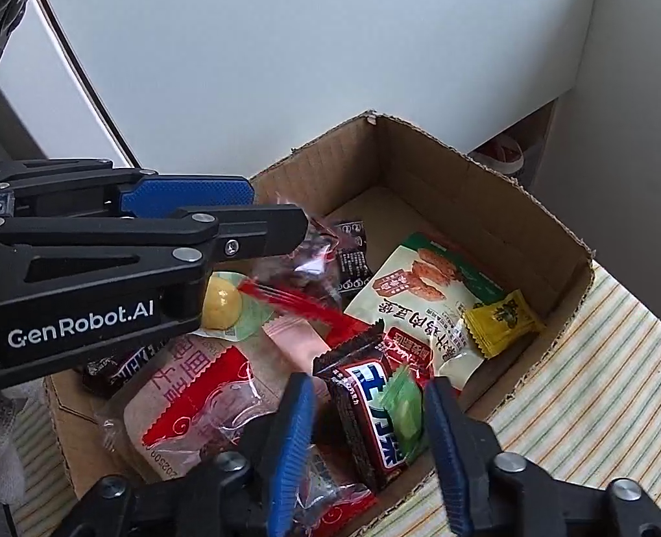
Relative to the camera, the spot at column 222, row 162 sits at a depth of 10.8 inches.
The distance between the camera and the spot at column 118, row 250 comes out to 3.2 inches.
The estimated distance from the spot at column 35, row 188 to the spot at column 431, row 205 is 8.6 inches.
